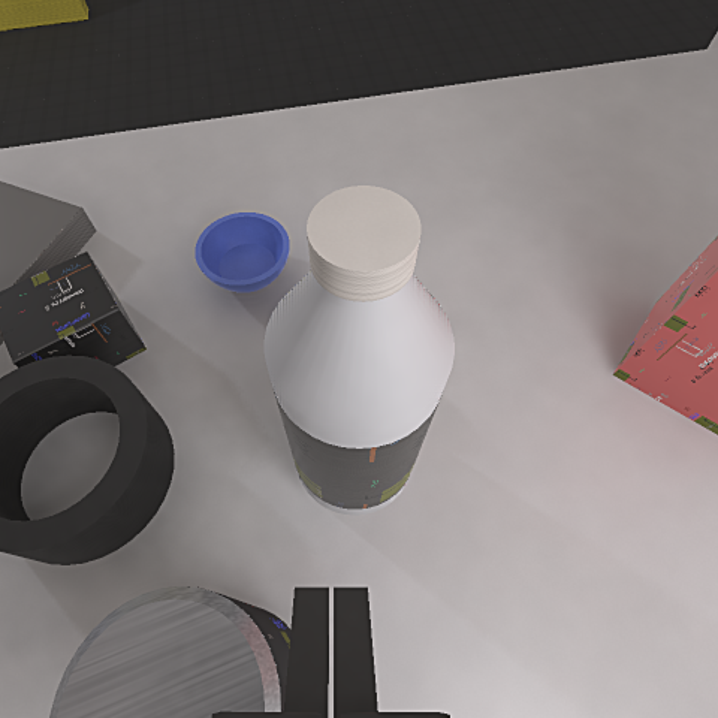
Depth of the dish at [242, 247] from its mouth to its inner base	2 centimeters
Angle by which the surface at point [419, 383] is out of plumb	29 degrees
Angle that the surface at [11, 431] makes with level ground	90 degrees
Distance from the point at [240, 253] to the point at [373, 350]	24 centimeters
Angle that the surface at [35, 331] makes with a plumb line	90 degrees
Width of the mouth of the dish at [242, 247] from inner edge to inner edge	6 centimeters
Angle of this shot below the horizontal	61 degrees
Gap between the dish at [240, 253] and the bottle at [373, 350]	9 centimeters
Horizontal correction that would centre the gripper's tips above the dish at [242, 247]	24 centimeters
